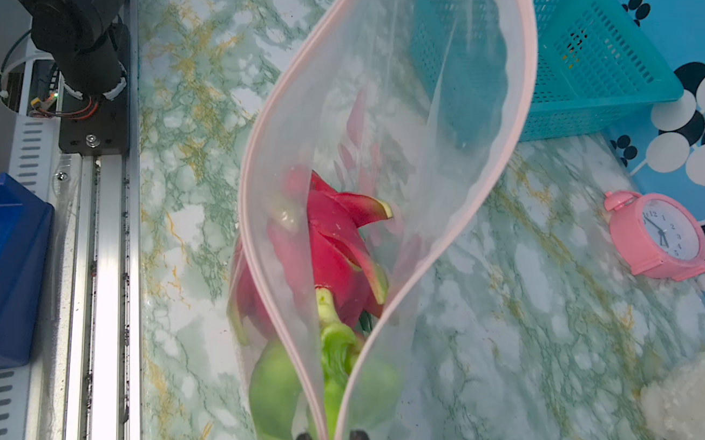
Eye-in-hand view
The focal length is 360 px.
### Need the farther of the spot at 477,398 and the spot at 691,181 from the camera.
The spot at 691,181

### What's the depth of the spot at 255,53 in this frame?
528 millimeters

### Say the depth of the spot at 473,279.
459 millimeters

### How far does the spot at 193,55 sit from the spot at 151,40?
59 millimeters

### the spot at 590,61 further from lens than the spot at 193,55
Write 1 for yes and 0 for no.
1

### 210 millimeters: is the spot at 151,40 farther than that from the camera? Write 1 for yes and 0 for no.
1

